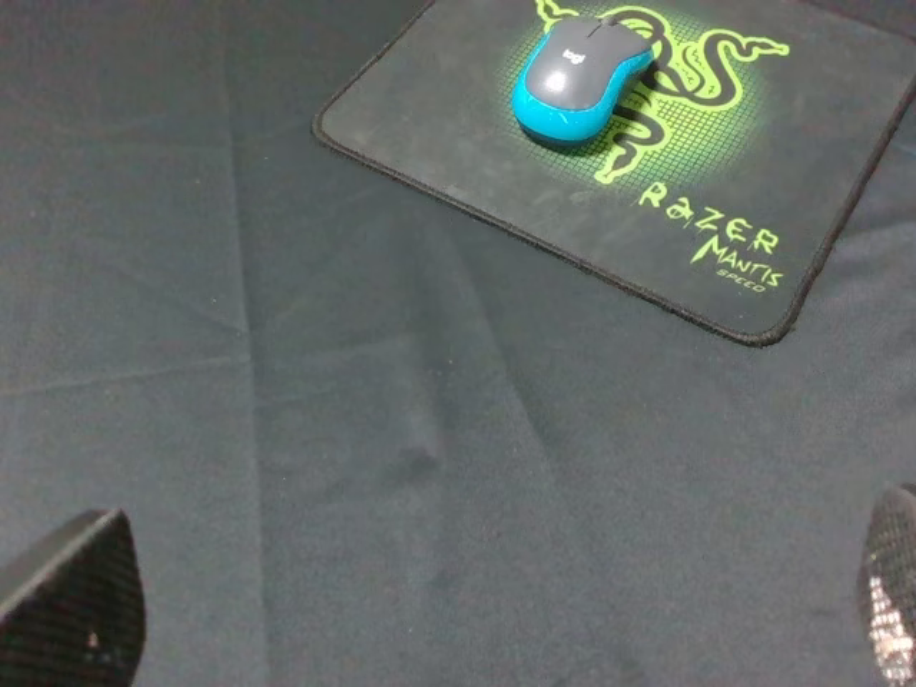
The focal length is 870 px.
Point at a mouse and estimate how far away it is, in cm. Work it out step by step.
Position in the image: (583, 65)
Opposite edges: (534, 49), (614, 106)
Apparent span = sqrt((614 - 534)^2 + (106 - 49)^2) = 98 px
True span ≈ 5.2 cm
Depth = focal length * true span / apparent span = 870 * 5.2 / 98 = 46.2 cm
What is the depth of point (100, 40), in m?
0.514
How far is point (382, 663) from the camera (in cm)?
32.2
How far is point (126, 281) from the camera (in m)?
0.417
